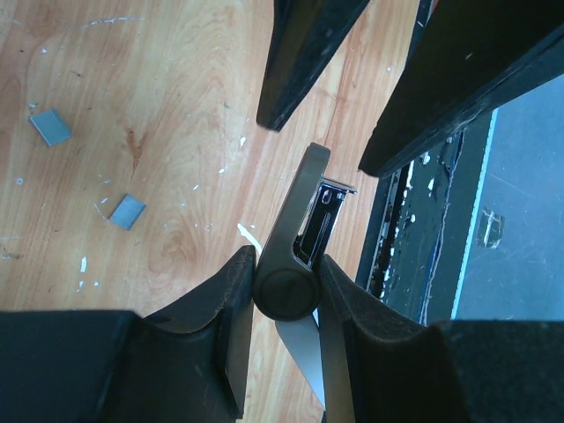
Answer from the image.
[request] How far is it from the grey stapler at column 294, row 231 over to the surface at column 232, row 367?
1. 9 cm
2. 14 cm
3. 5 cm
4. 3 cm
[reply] 3
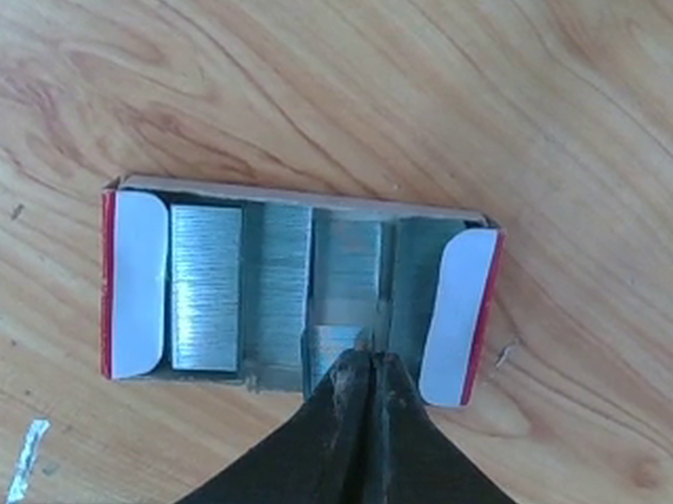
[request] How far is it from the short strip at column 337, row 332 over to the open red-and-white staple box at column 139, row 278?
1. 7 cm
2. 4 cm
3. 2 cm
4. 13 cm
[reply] 2
